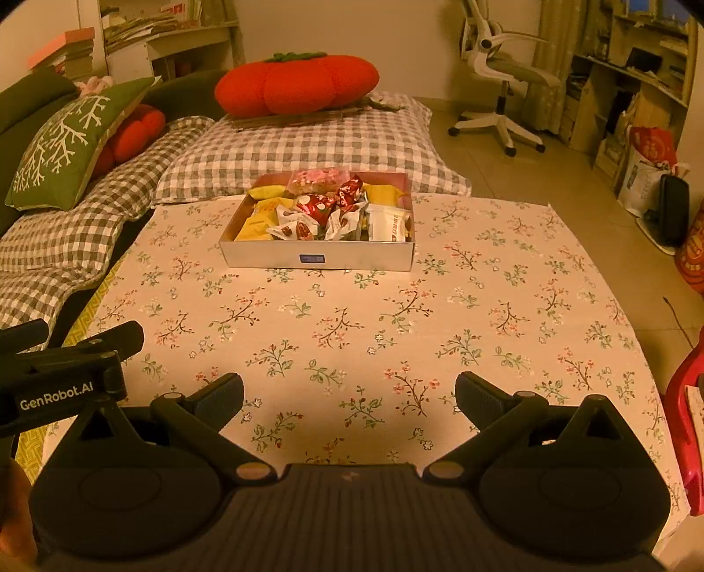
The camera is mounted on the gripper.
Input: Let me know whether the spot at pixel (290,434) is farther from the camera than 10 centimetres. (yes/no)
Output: yes
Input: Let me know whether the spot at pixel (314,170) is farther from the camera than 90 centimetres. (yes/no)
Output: no
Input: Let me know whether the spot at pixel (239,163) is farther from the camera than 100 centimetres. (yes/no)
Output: no
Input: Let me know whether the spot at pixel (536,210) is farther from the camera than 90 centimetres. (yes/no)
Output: no
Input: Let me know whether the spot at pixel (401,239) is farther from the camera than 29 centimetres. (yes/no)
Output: yes
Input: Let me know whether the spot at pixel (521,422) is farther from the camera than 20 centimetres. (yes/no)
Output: no
